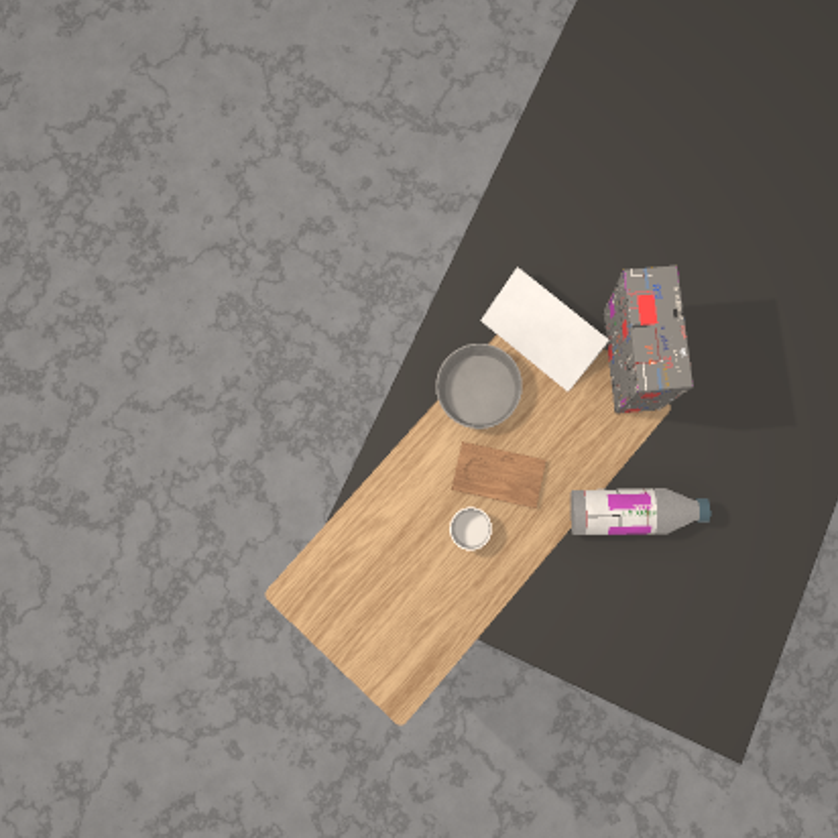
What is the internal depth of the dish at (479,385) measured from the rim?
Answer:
35 millimetres.
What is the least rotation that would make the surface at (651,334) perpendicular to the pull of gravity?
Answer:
0 deg.
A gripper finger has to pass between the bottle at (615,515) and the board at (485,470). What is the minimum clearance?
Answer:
39 millimetres.
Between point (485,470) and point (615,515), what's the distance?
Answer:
178 millimetres.
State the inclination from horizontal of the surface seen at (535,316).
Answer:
36 deg.
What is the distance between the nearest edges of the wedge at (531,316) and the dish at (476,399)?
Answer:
25 millimetres.
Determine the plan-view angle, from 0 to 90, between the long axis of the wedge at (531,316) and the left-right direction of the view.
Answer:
41 deg.
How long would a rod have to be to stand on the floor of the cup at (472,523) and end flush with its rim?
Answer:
35 millimetres.
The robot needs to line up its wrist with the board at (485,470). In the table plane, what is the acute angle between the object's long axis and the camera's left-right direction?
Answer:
13 deg.
